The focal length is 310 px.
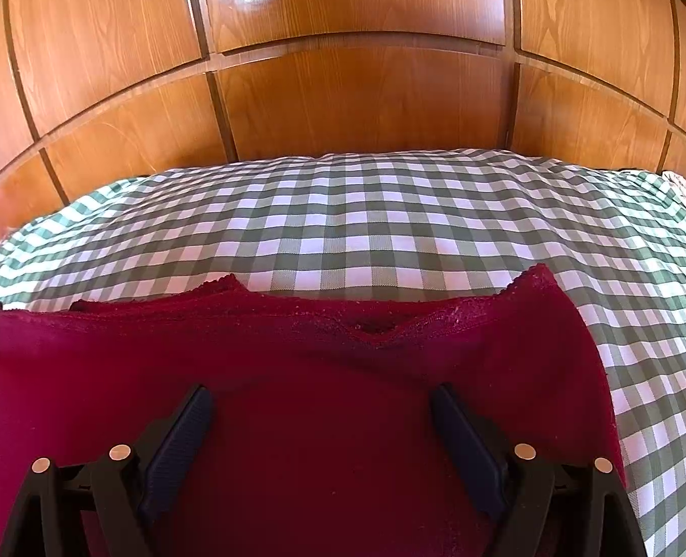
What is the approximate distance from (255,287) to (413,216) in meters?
0.117

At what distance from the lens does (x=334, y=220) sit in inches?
8.59

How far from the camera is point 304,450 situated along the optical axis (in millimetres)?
95

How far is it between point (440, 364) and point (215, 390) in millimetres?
93

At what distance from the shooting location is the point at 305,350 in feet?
0.415

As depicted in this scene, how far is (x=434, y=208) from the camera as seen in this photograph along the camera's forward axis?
0.225 metres

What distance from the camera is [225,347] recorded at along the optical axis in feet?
0.411

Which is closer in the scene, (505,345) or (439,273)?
(505,345)

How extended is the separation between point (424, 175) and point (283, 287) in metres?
0.170

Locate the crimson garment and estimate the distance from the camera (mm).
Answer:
(302, 425), 103 mm

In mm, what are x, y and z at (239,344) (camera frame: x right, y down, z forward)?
(-44, 27, 126)

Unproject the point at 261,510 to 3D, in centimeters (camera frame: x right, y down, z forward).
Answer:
(-2.4, 7.2, 7.6)

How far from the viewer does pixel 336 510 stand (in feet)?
0.252

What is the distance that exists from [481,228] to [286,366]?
0.536ft

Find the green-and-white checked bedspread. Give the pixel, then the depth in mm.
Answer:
[373, 213], 221 mm

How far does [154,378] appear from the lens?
0.119 meters

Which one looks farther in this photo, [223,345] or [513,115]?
[513,115]

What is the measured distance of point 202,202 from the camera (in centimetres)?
26.7

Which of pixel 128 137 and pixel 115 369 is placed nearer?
pixel 115 369
